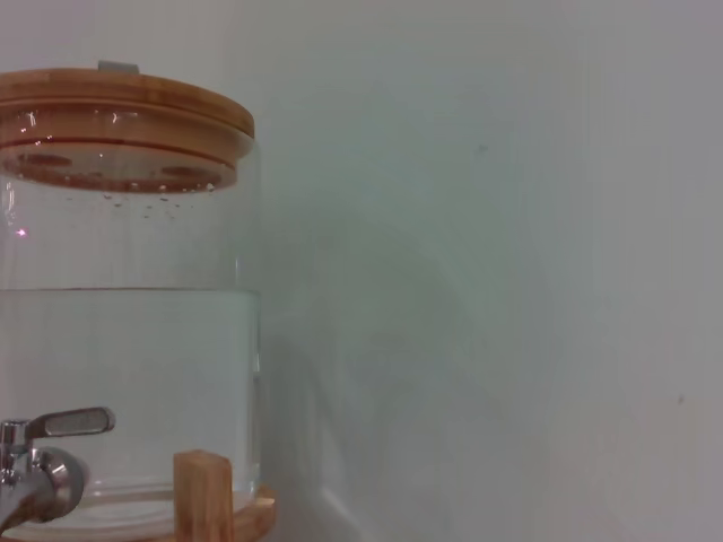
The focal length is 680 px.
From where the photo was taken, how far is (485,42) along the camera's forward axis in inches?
16.81

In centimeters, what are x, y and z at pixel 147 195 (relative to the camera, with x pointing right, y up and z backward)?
(-10.9, 3.9, -33.9)

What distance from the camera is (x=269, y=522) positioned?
15.02 inches

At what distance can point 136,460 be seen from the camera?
0.330 metres

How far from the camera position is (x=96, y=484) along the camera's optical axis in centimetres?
32.9

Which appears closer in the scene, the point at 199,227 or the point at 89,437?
the point at 89,437

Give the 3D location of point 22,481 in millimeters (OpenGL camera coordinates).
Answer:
(-150, -90, -298)

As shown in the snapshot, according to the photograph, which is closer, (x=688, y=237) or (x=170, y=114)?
(x=170, y=114)

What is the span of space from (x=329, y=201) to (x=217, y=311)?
15.5 centimetres

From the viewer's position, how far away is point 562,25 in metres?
0.403

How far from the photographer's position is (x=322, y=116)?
0.488m

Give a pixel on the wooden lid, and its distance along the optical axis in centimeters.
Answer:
(125, 113), 31.7 centimeters

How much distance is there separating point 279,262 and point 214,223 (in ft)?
0.464

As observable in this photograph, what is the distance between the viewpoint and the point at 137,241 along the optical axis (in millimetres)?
336

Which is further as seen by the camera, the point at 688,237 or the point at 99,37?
the point at 99,37

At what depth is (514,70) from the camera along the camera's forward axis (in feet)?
1.366

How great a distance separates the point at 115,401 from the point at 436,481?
209 millimetres

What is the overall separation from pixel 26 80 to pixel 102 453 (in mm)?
176
